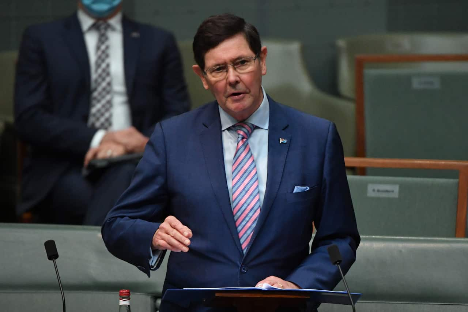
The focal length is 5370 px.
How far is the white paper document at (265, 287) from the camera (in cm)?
1214.5
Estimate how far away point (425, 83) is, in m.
13.882
